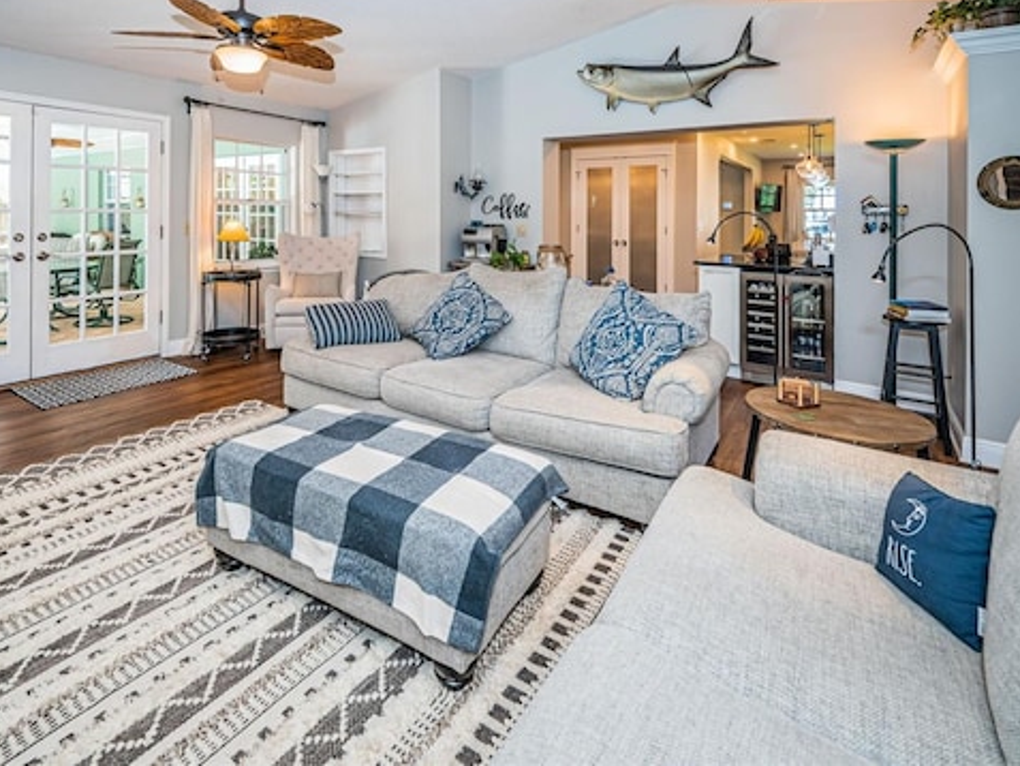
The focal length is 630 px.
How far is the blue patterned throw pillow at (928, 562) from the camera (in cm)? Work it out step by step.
Endpoints: (906, 473), (979, 650)
Physical size ≈ 39.6 cm
Size in pixels = √((979 - 906)² + (650 - 473)²) = 191 px
Depth = focal length · physical size / size in pixels = 630 · 39.6 / 191 = 130.6 cm
